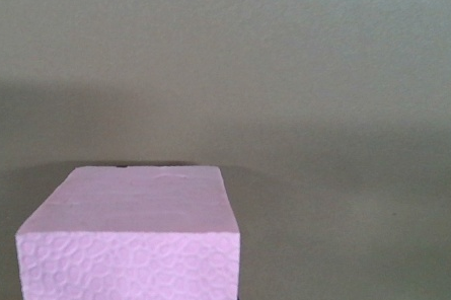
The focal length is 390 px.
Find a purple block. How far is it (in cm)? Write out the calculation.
Location: (130, 250)
Edge pixels: (20, 277), (237, 277)
Size in pixels = 237 - 20 = 217 px
Real size ≈ 5.7 cm
Depth = focal length * real size / size in pixels = 390 * 5.7 / 217 = 10.2 cm
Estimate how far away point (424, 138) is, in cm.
17.8
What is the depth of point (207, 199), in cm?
12.6
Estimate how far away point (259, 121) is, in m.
0.178
